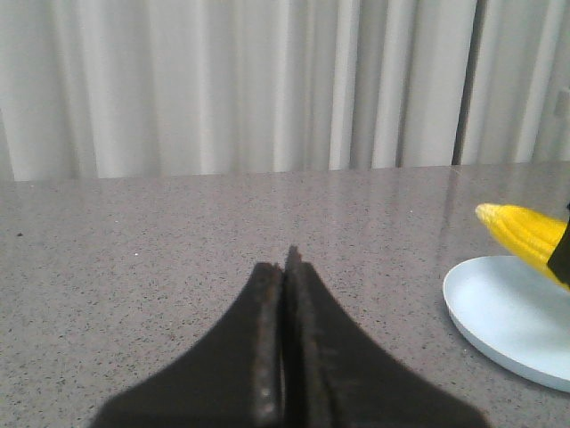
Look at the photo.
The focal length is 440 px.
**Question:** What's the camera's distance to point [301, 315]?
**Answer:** 9.1 centimetres

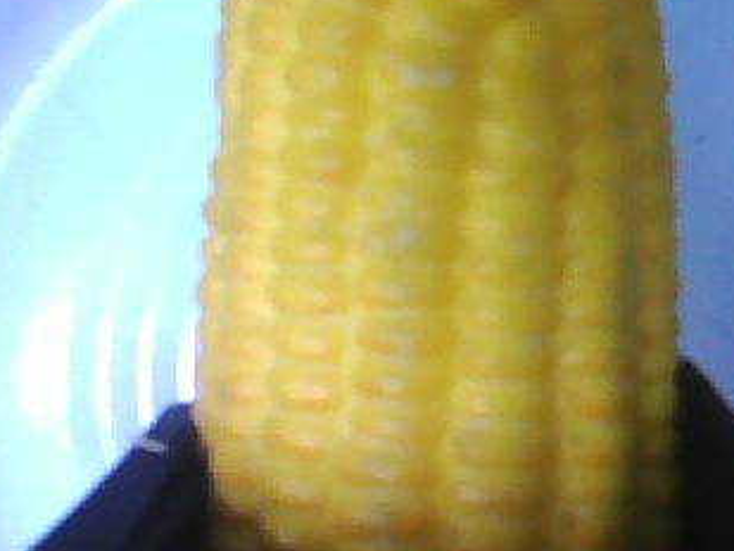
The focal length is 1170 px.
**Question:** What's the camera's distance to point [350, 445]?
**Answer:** 9.6 centimetres

